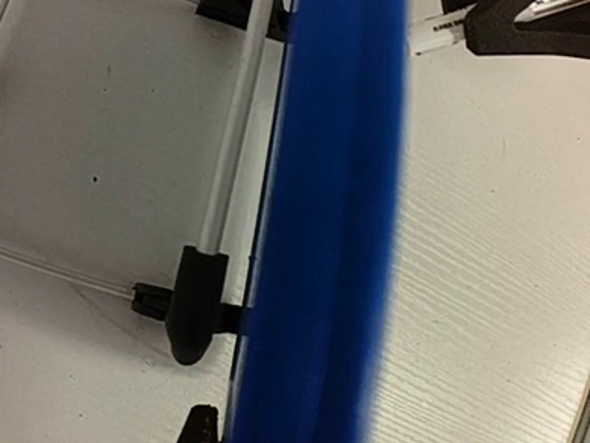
If I'm looking through this camera, how far away is point [135, 37]? Answer in a sentence.
I'd estimate 9.7 inches.

how far point [443, 333] from point [99, 47]
Tell me briefly.
Looks like 9.5 inches.

which is nearer, point [96, 346] or point [443, 333]
Tell me briefly.
Point [96, 346], by the look of it.

Between point [417, 129] and point [55, 15], what's closest to the camera? Tell me briefly.
Point [55, 15], it seems.

Tell me the distance between the camera and point [99, 47]. Tell me briefly.
9.4 inches.

